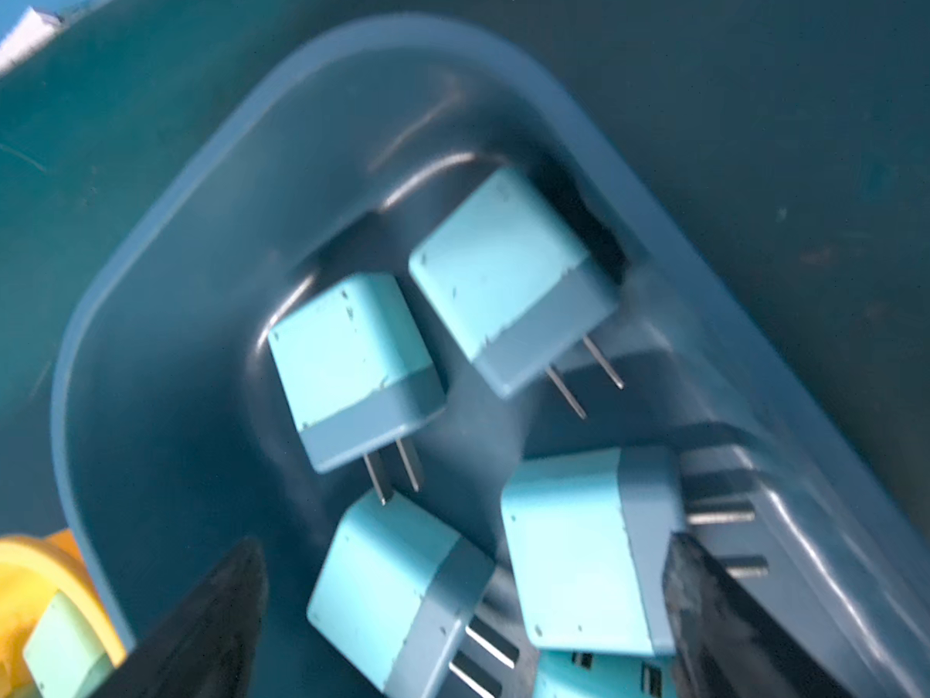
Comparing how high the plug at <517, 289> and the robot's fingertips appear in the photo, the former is higher.
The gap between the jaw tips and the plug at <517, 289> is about 6.3 cm.
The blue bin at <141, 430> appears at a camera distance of 15.6 cm.
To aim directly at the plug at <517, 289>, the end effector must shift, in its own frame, up.
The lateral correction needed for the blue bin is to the left.
